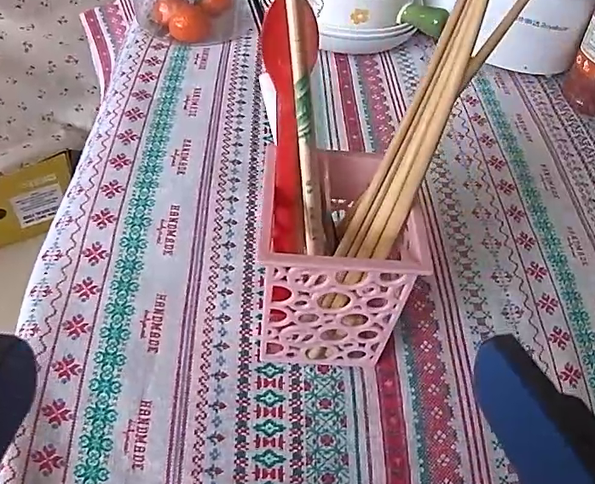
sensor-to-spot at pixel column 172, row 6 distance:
481 mm
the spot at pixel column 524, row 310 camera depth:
335 mm
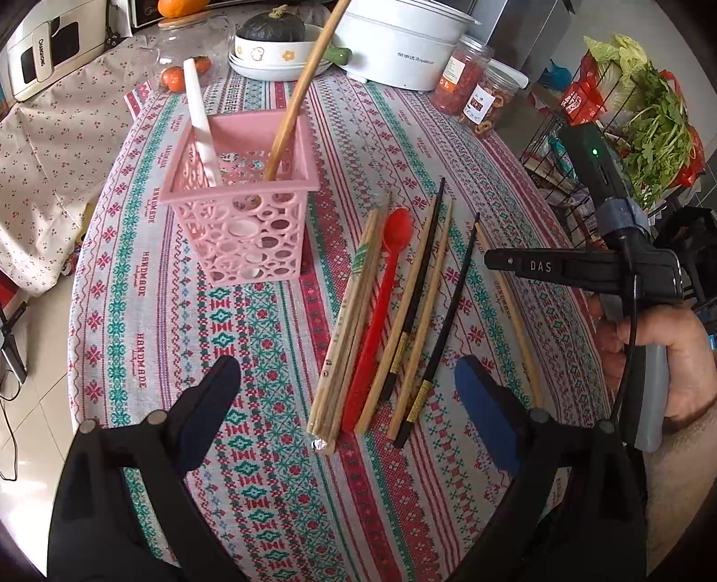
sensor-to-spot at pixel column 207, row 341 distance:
170 mm
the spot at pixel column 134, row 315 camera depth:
160 mm
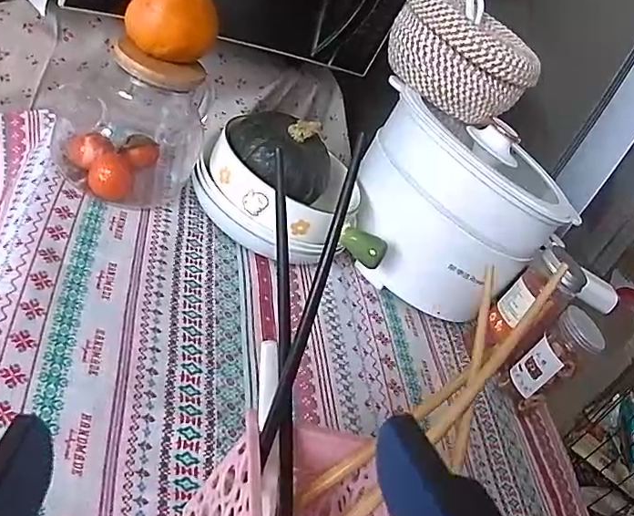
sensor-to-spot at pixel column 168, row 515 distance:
288 mm
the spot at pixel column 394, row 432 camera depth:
112 mm
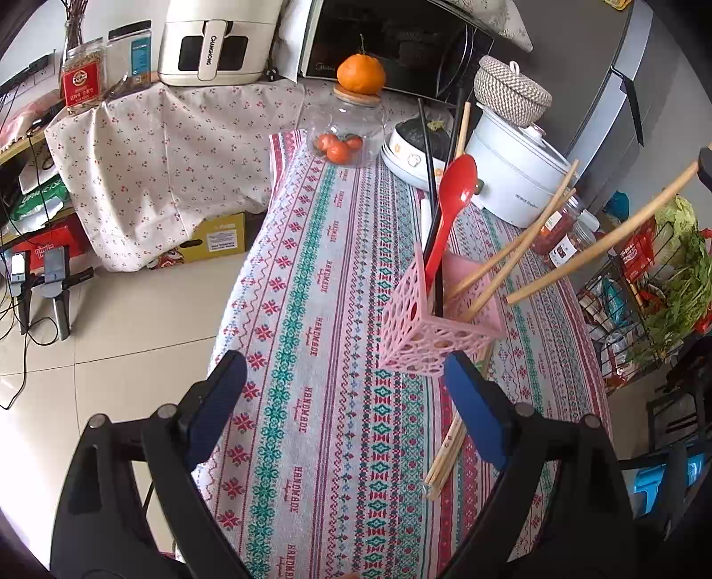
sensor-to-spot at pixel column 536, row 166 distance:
356 mm
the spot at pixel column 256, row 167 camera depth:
574 mm
